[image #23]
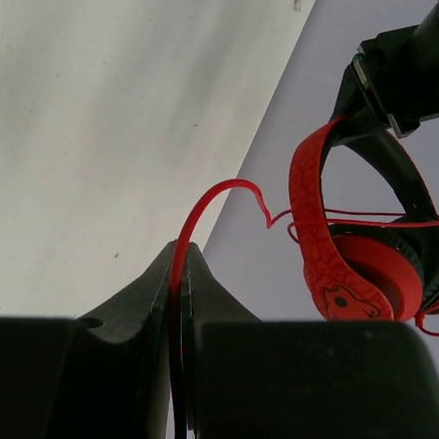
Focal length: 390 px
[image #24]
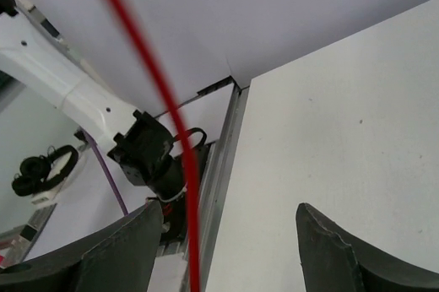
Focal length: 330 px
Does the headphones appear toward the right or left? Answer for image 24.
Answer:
Left.
